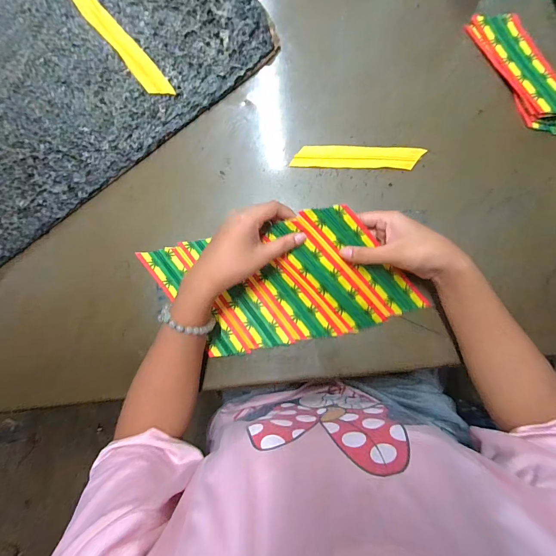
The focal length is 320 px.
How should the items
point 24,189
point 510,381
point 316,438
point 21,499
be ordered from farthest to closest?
point 21,499
point 24,189
point 510,381
point 316,438

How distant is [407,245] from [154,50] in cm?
42.3

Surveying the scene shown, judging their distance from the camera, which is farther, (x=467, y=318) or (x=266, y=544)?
(x=467, y=318)

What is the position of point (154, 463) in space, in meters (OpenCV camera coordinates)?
(-0.121, 0.181, 0.312)

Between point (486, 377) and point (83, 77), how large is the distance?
622 millimetres

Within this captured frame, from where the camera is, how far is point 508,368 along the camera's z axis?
0.34 meters

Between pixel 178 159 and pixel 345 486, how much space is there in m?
0.43

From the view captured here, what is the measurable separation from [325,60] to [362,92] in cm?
6.9

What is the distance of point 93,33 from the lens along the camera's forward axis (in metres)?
0.42

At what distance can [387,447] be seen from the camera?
284 millimetres

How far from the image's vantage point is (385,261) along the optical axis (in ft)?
1.15

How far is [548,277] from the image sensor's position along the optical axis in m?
0.40

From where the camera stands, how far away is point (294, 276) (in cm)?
39.9

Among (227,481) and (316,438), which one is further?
(316,438)

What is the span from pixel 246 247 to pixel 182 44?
324mm

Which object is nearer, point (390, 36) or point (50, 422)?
point (390, 36)

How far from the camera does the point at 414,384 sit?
50.5 centimetres

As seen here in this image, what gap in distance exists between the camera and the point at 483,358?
1.150 feet

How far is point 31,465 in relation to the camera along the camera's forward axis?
0.60m

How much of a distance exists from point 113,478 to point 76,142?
413 mm

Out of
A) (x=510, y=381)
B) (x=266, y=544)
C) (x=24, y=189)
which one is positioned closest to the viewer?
(x=266, y=544)

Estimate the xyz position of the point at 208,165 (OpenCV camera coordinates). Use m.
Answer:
(-0.098, -0.160, 0.450)

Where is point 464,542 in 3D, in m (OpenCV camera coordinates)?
(0.120, 0.170, 0.206)
